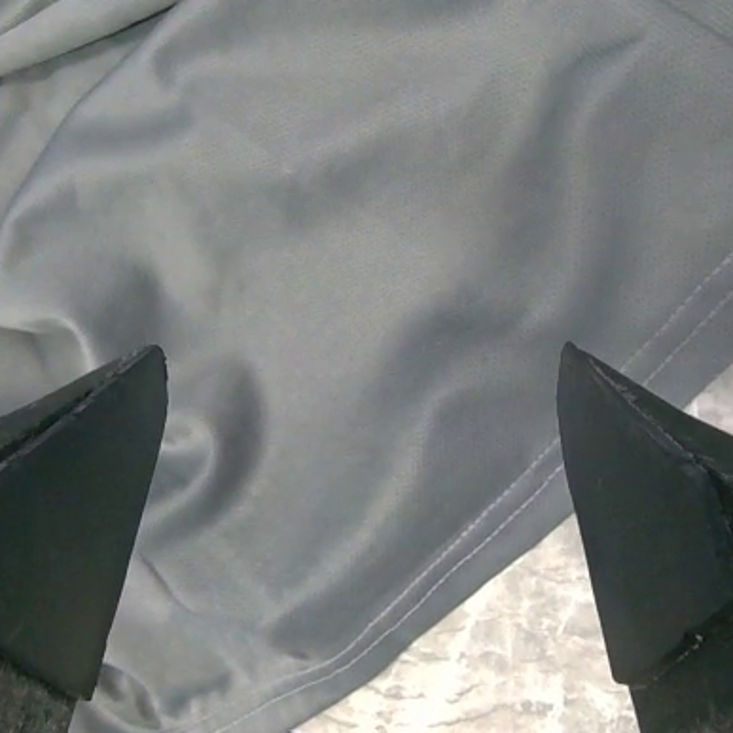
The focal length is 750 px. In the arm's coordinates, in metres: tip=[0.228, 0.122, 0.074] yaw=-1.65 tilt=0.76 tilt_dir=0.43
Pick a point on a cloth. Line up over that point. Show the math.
Cloth: pixel (355, 116)
Spot straight below the gripper: (466, 291)
Gap right in the picture ≈ -0.033 m
Gap up in the picture ≈ 0.048 m
Picture right, in the arm's axes = (cos(yaw), sin(yaw)) = (cos(-1.65), sin(-1.65)) = (-0.079, -0.997)
Picture up, in the arm's axes = (-sin(yaw), cos(yaw)) = (0.997, -0.079)
Move = gap right * picture right + gap up * picture up = -0.033 * (-0.079, -0.997) + 0.048 * (0.997, -0.079) = (0.050, 0.029) m
Goal = tip + move = (0.228, 0.122) + (0.050, 0.029) = (0.278, 0.151) m
Distance to move = sqrt(0.050^2 + 0.029^2) = 0.058 m
Already lined up (within 0.02 m)? 0.058 >= 0.02, so no
